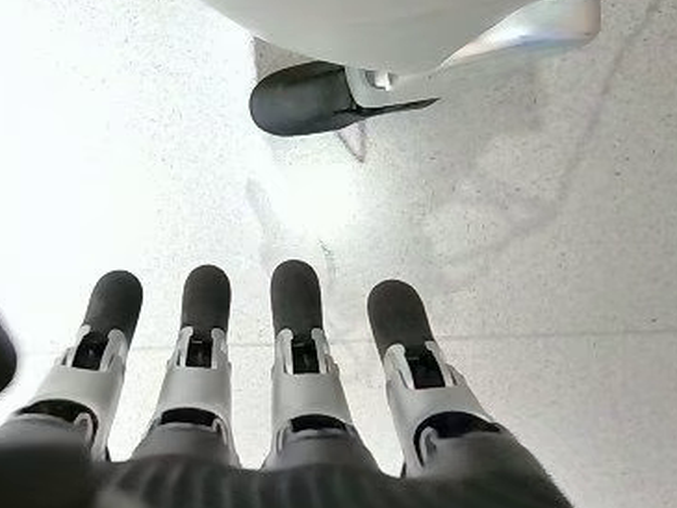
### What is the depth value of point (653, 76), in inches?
22.3 inches.

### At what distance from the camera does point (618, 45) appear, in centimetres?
56.3 centimetres.

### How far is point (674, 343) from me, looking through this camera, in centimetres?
57.3 centimetres.

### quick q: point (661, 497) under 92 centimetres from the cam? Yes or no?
Yes.

